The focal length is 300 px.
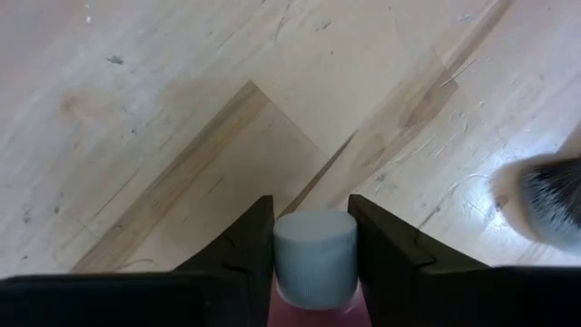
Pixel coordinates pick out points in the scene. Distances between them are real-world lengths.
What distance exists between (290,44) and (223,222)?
0.230 feet

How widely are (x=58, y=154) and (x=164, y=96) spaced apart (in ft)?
0.124

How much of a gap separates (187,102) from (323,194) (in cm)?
6.2

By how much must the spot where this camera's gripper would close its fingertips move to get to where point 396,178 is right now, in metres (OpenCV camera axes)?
(0.036, -0.011, 0.019)

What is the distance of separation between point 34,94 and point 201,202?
6.1cm

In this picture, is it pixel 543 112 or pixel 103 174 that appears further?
pixel 543 112

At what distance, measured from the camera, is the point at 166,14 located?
0.095 meters

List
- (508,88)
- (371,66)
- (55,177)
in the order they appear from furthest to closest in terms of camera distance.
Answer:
(508,88)
(371,66)
(55,177)

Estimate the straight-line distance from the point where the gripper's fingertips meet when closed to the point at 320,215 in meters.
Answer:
0.013

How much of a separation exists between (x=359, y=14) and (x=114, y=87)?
0.091 meters

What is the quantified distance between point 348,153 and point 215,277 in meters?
0.087

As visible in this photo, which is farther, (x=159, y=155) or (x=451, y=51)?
(x=451, y=51)

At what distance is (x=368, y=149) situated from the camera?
12.2cm

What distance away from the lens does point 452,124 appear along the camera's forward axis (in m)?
0.132

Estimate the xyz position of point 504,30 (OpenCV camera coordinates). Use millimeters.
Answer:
(97, -59, 132)

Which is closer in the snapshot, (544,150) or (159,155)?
(159,155)

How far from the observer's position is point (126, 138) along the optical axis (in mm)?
98

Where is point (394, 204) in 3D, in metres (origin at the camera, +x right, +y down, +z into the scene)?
(0.046, 0.019, 0.130)

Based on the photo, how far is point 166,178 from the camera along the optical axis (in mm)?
103

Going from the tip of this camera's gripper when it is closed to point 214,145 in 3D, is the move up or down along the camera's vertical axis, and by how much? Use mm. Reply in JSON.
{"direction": "up", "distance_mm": 24}

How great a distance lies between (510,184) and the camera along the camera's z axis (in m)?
0.147

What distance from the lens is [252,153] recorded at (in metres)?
0.110

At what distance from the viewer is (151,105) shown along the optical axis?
9.8cm

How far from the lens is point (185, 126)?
0.335 feet

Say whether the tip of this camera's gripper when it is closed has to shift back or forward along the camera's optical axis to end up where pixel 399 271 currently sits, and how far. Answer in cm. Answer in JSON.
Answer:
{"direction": "back", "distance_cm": 3.8}

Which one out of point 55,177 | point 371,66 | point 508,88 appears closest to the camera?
point 55,177

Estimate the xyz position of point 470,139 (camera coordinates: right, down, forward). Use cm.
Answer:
(8.4, -1.0, 13.6)
